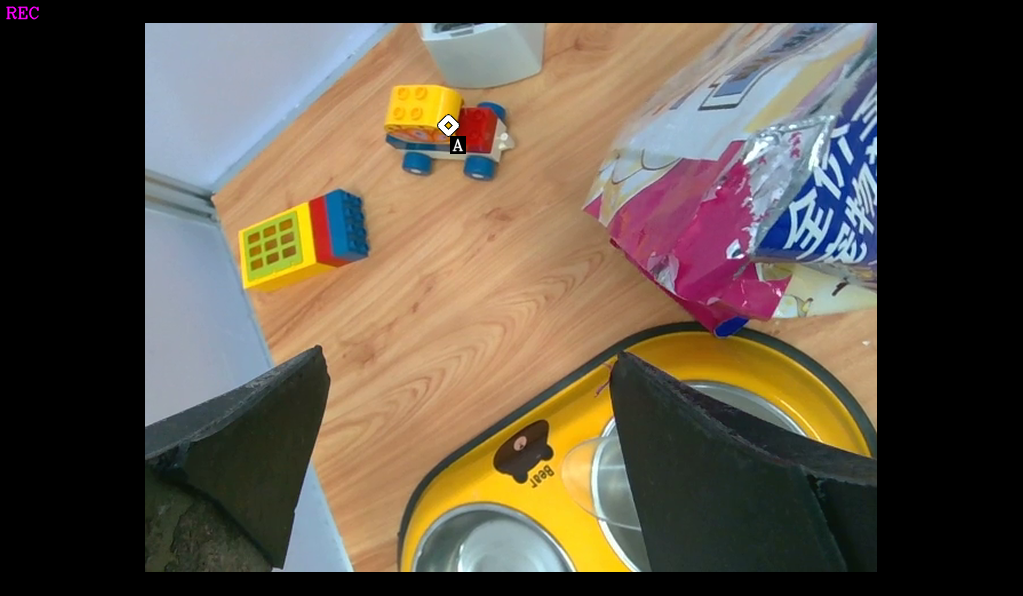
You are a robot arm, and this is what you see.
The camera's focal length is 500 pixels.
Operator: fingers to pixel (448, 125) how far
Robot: 11 inches.
